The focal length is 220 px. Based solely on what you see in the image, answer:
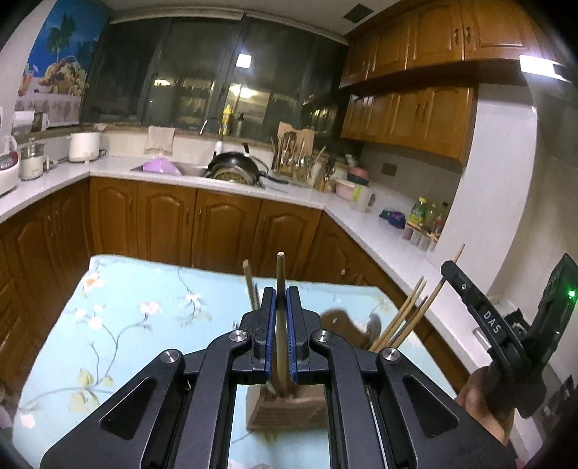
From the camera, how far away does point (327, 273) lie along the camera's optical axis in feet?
3.674

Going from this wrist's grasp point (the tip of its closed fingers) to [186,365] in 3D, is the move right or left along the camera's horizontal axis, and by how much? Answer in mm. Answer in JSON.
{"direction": "left", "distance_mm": 32}

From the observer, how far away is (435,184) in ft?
3.450

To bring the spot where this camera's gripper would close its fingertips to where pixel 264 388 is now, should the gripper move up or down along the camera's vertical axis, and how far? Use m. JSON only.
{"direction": "down", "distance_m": 0.101}

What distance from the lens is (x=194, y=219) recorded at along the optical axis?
1.171 m

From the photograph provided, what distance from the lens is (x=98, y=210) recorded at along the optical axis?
102.3cm

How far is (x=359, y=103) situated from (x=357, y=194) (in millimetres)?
805

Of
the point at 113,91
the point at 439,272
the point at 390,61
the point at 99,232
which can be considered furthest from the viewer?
the point at 113,91

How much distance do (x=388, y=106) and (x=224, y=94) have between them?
4.071 ft

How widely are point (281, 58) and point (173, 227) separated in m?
1.597

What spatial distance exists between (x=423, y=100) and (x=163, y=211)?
60.02 inches

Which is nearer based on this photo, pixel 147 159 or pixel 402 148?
pixel 402 148

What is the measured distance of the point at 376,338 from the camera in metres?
0.233

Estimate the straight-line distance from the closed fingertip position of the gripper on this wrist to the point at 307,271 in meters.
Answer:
1.262

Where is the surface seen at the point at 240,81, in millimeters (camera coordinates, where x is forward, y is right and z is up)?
(1472, -305, 1267)

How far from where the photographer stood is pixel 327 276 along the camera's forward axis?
3.661 feet

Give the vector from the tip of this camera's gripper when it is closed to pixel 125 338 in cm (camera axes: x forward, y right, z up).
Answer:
(14.8, -25.4, -13.3)

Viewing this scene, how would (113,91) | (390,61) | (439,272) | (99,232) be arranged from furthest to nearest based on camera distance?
(113,91)
(99,232)
(390,61)
(439,272)

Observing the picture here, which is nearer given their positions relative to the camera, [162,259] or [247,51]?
[162,259]

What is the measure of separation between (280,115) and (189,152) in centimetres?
79.1

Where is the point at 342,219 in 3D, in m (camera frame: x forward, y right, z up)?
(1.053, 0.314, 0.085)

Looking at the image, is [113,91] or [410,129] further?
[113,91]

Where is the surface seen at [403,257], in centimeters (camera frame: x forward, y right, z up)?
(79.5, 50.5, -7.9)

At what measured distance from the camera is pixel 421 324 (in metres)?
0.510

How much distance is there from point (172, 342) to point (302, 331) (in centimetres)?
32.5

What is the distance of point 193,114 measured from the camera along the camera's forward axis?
1.509 m

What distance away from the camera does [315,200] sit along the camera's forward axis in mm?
1307
